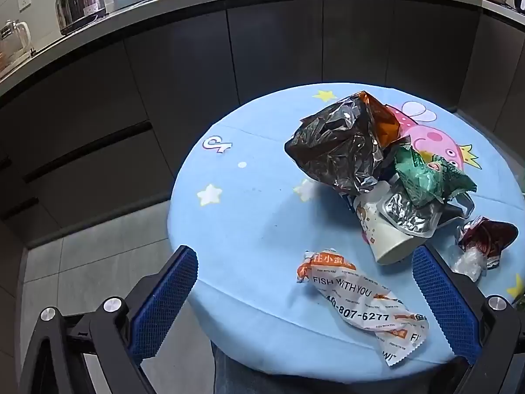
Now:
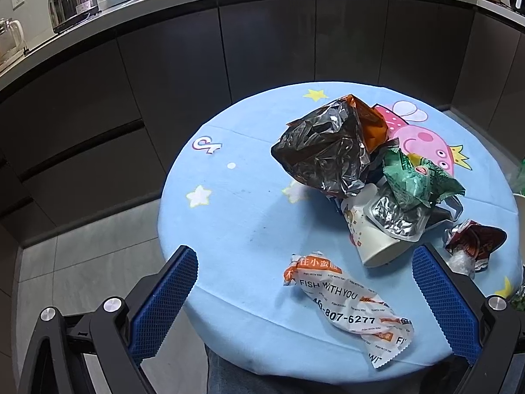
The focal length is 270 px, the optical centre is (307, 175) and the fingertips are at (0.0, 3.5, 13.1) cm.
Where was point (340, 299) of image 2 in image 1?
[354, 295]
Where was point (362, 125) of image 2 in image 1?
[375, 121]
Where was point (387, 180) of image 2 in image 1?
[399, 177]
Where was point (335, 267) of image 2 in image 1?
[348, 263]
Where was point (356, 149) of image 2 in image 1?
[368, 147]
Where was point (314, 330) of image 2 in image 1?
[327, 328]
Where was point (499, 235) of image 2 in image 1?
[511, 232]
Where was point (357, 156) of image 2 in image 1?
[370, 152]
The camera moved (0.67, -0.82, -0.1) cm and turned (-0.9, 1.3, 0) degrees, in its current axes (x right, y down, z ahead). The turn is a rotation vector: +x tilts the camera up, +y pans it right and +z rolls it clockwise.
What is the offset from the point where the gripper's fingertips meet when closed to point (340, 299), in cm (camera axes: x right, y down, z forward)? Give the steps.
Same point in image 1: (354, 295)
Lens distortion: too large to triangulate
Depth by eye ≈ 23.2 cm
Right of the camera ≈ 3.1 cm
Down from the camera ≈ 11.6 cm
From the fingertips = (right, down, depth) − fingertips = (3.1, 11.6, 23.2) − (0.0, 3.5, 13.1) = (3.1, 8.1, 10.1) cm
Between the fingers? no
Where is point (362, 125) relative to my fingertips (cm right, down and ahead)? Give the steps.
Same point in image 1: (375, 121)
Lens distortion: small
Corrected for the turn = (375, 121) rotated by (0.9, -1.3, 0) degrees = (369, 117)
Shift in y = 117 − 125 = -8 px, too small to triangulate
Depth by eye ≈ 27.2 cm
Right of the camera ≈ 5.7 cm
Down from the camera ≈ -5.1 cm
From the fingertips = (right, down, depth) − fingertips = (5.7, -5.1, 27.2) − (0.0, 3.5, 13.1) = (5.7, -8.6, 14.1) cm
Between the fingers? no
